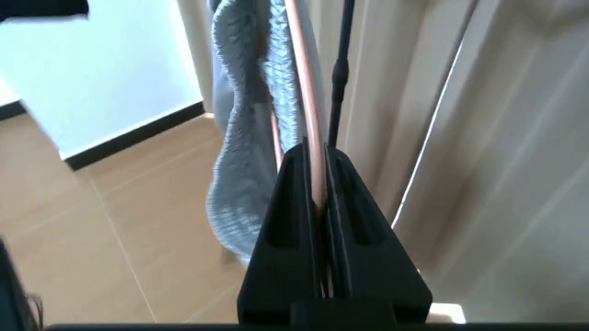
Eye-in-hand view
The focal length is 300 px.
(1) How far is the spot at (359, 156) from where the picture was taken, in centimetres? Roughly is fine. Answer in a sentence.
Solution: The depth of the spot at (359, 156) is 83 cm.
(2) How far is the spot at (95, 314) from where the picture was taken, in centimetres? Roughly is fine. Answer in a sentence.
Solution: The depth of the spot at (95, 314) is 112 cm.
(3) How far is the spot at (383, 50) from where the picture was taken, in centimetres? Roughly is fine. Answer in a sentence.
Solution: The depth of the spot at (383, 50) is 59 cm.
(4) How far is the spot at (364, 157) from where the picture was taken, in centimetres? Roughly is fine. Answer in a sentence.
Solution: The depth of the spot at (364, 157) is 81 cm.
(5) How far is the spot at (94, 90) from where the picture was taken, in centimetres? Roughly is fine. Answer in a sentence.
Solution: The depth of the spot at (94, 90) is 155 cm.
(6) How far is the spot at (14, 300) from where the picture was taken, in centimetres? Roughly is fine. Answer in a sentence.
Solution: The depth of the spot at (14, 300) is 36 cm.
